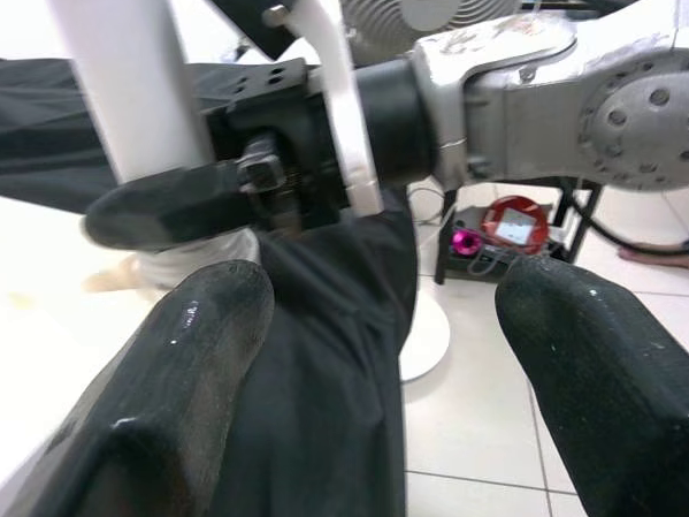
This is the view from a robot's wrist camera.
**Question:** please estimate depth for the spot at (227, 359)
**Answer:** 7.4 centimeters.

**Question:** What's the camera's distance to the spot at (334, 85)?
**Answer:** 13.8 centimeters.

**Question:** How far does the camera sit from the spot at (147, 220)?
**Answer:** 15.1 centimeters.

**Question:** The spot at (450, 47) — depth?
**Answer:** 15.5 centimeters.

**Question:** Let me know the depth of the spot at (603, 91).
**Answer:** 14.4 centimeters.

